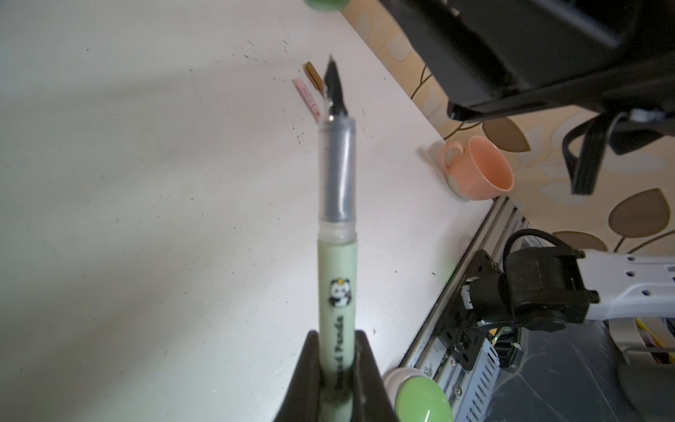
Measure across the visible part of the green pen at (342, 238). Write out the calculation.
True size ≈ 1.1 cm
Edges: (318, 238), (356, 238)
Apparent size = 356 - 318 = 38 px
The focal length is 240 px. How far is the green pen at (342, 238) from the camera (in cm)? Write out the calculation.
Distance from the camera = focal length · true size / apparent size = 240 · 1.1 / 38 = 6.9 cm
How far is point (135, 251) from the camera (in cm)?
23.4
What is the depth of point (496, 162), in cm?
48.1
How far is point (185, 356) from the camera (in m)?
0.22
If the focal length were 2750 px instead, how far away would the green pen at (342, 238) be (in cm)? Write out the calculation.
Distance from the camera = focal length · true size / apparent size = 2750 · 1.1 / 38 = 79.6 cm
